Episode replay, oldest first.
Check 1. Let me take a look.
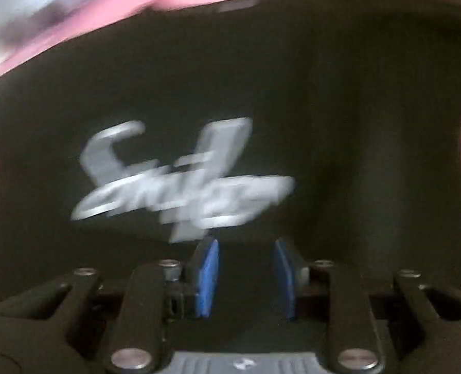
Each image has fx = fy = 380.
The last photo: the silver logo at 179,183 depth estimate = 11.3 inches.
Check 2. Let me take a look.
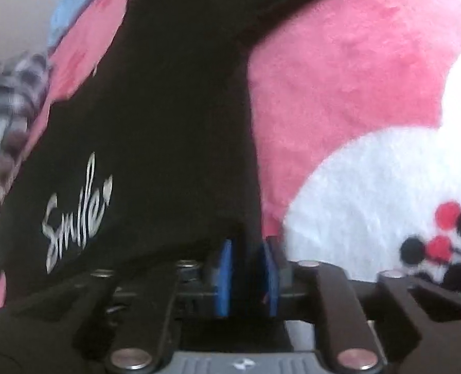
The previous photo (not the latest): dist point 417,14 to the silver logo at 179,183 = 9.6 inches.
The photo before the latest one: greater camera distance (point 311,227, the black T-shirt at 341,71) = The black T-shirt at 341,71.
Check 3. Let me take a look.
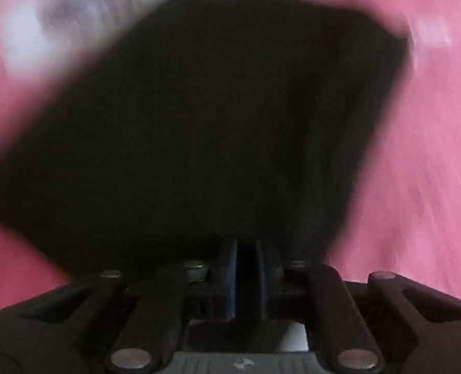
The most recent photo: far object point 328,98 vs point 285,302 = Point 328,98.
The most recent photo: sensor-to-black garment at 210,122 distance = 9.7 inches.
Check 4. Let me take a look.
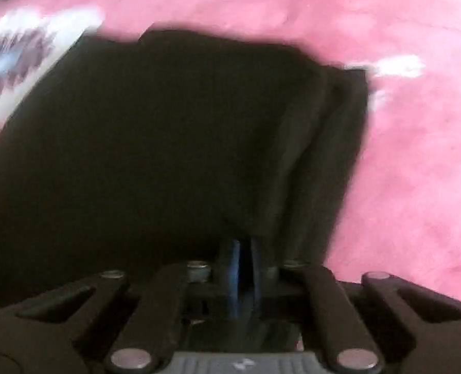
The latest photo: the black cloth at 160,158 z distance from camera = 8.3 inches.
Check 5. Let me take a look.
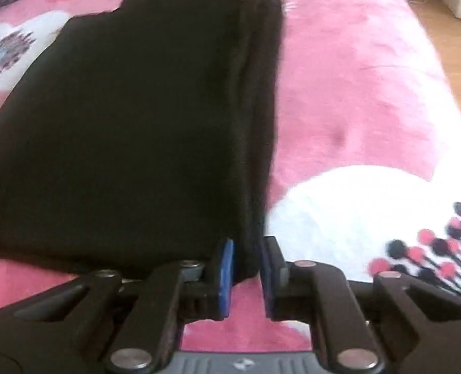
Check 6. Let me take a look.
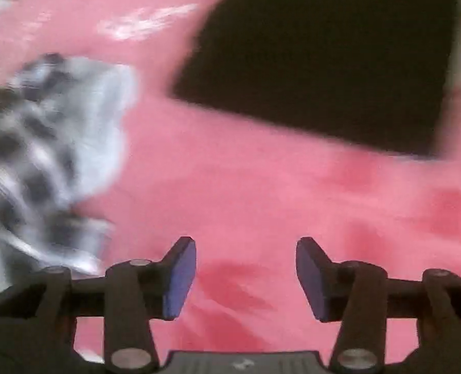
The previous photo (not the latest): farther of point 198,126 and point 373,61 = Point 373,61.
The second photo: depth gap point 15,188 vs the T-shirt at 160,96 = 12.1 inches.
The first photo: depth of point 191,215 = 10.6 inches.
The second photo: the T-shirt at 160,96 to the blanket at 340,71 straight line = 5.8 inches.
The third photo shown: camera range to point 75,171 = 9.4 inches.
